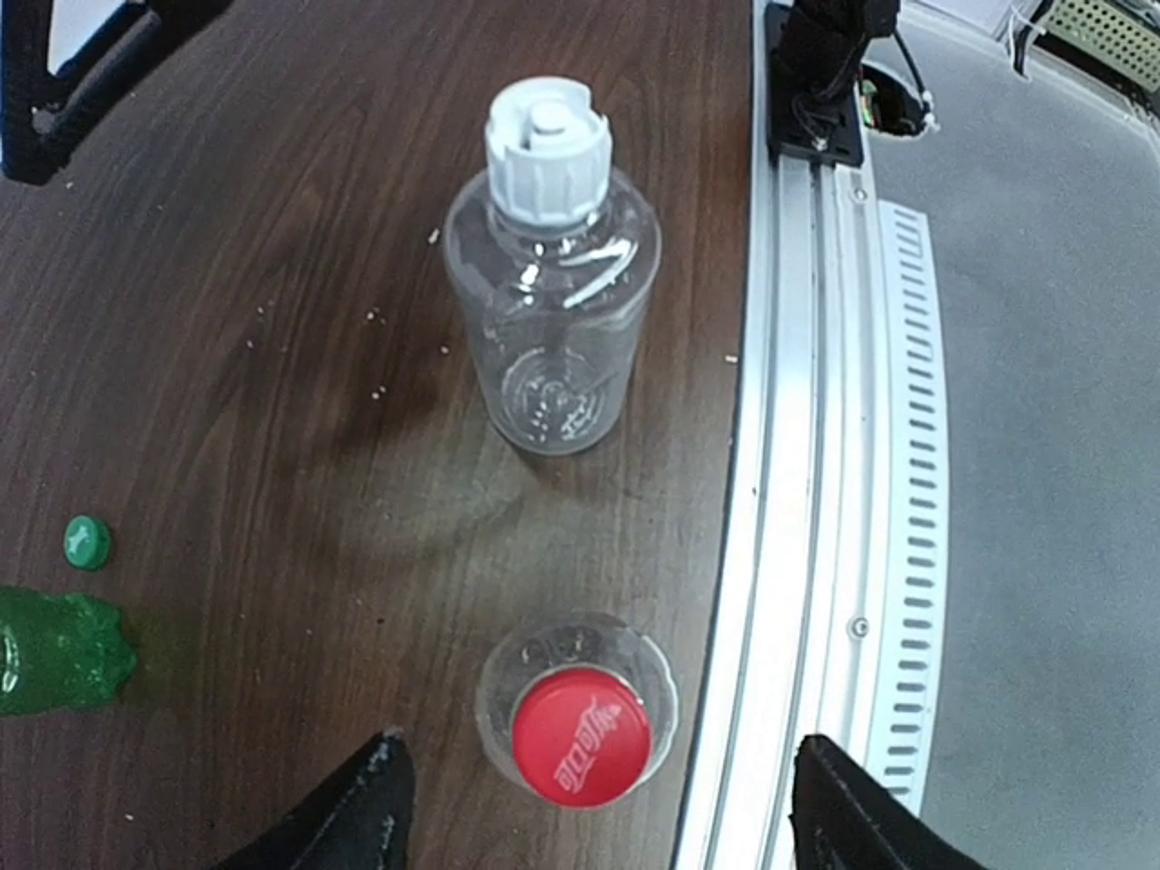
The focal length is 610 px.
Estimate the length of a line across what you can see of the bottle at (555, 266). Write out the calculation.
True size ≈ 6.3 cm
Endpoints: (445, 239), (647, 290)
Size in the image = √((647 - 445)² + (290 - 239)²) = 208 px
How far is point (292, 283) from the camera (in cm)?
32.2
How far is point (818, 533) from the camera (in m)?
0.295
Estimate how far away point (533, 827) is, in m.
0.248
